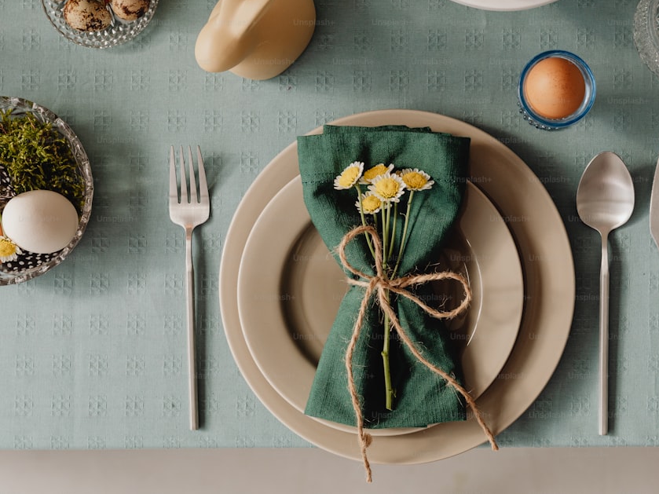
Operator: How long is the silver spoon in actual size?
Robot: 21.1 centimetres
Operator: Before I do anything, I need to know how wide the silver spoon is.
Robot: 3.6 centimetres
Operator: What distance is the silver spoon from the camera at?
Robot: 58.8 centimetres
Operator: The silver fork is how far from the camera?
Robot: 59.7 centimetres
